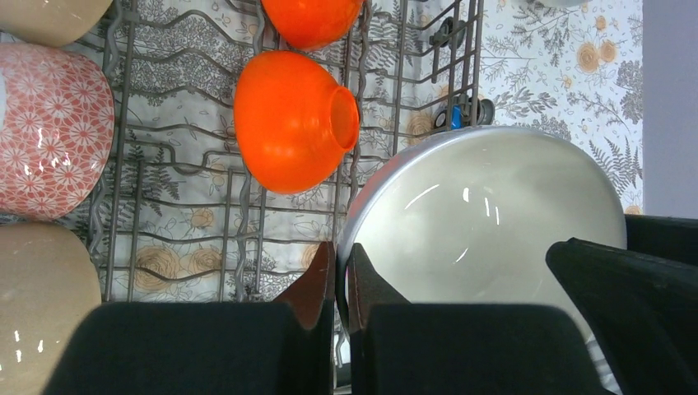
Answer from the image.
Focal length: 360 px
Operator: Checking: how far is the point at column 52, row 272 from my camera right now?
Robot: 20.6 cm
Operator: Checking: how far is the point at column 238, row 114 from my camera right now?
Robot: 23.6 cm
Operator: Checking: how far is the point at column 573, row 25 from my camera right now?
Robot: 45.9 cm
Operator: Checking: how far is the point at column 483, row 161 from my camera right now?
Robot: 15.4 cm
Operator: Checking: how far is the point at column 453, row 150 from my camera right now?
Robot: 14.2 cm
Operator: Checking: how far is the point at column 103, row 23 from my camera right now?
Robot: 27.9 cm
